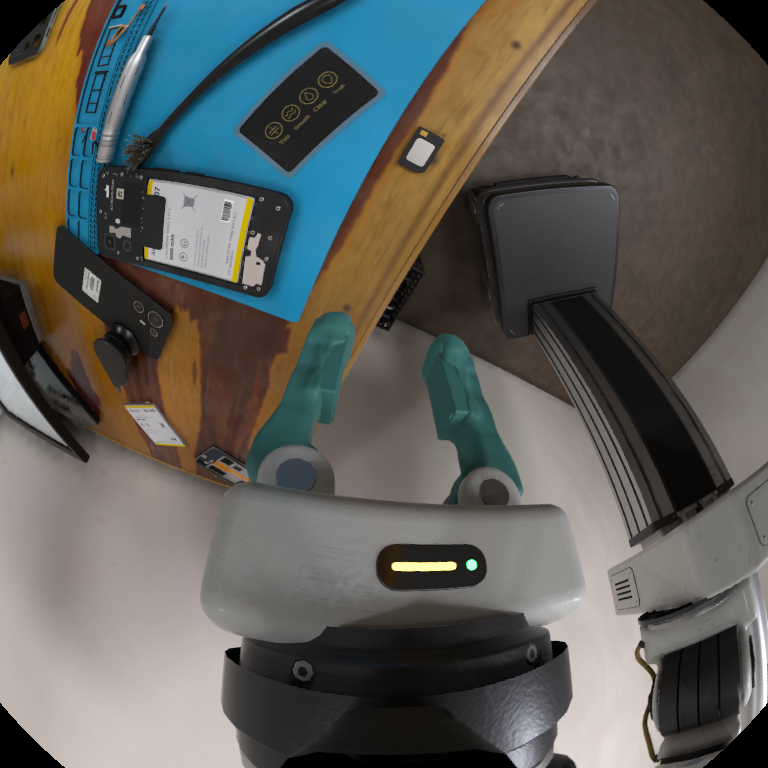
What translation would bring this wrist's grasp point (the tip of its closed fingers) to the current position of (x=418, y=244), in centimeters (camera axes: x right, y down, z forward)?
(2.0, -7.5, 5.8)

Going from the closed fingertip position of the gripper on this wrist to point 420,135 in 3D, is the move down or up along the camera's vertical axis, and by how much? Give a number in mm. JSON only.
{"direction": "up", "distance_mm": 125}

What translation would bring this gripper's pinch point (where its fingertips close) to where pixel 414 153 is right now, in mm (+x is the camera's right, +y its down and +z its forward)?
(15, -116, 14)

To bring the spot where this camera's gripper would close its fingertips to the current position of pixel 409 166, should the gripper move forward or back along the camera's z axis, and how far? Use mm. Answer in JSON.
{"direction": "forward", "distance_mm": 20}

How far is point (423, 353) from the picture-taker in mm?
1023

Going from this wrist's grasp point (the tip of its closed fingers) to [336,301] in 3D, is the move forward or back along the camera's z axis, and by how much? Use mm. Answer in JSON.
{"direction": "forward", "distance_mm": 87}

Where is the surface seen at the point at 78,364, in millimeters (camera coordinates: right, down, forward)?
(-388, -25, 240)

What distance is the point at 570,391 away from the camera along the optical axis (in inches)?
24.78

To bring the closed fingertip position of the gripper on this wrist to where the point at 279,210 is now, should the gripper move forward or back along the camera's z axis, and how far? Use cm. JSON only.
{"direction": "forward", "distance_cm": 3.1}

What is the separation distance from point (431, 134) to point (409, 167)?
0.98 inches

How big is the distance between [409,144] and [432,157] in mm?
15

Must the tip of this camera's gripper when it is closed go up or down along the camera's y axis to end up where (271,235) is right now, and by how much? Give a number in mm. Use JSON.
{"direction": "up", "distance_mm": 78}

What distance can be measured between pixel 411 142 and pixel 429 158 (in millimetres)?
14

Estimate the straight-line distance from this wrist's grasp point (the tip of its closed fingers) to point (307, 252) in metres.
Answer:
0.106

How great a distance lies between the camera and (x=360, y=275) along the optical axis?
0.196m

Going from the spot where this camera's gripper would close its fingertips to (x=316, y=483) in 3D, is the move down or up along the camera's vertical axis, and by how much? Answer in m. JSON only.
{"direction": "down", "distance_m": 0.037}

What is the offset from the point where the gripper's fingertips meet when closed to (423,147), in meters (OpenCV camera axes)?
(0.020, -0.119, 0.011)

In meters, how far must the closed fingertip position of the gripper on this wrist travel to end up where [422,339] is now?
0.986

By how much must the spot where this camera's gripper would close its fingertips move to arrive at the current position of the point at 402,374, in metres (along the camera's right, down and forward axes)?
(0.052, -0.013, 0.762)

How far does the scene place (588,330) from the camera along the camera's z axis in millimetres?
618
